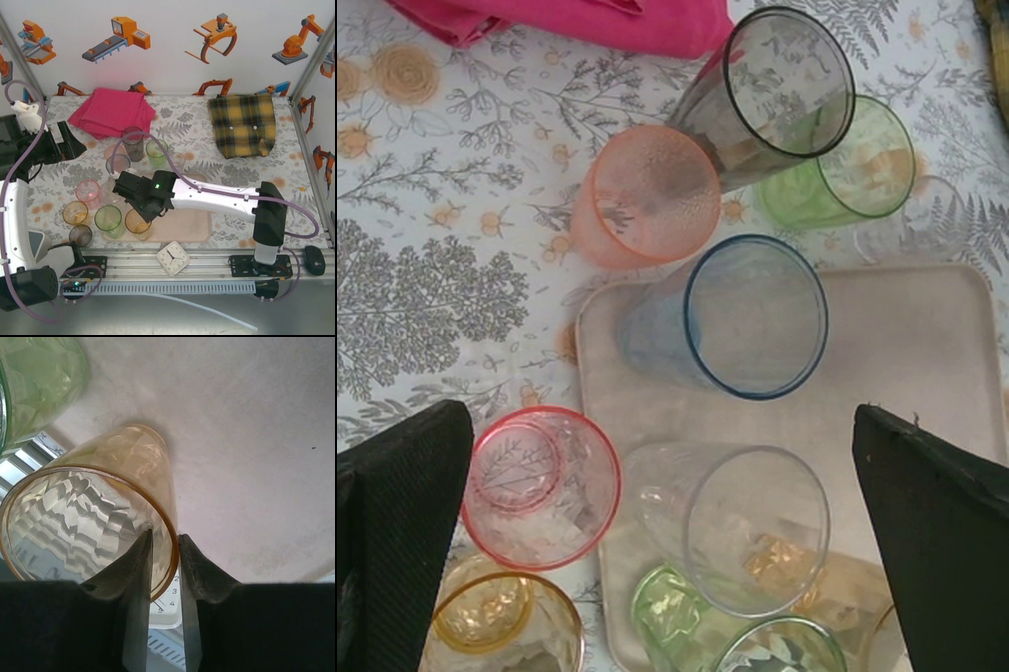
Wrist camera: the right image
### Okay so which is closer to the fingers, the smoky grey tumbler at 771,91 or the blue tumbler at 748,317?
The blue tumbler.

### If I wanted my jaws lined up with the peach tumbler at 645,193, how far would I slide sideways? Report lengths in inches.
Left 0.4 in.

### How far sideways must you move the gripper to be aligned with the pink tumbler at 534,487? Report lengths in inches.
Left 3.2 in.

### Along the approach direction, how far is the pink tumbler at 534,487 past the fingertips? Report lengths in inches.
4.0 in.

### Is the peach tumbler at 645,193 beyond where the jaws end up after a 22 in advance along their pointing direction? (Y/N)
N.

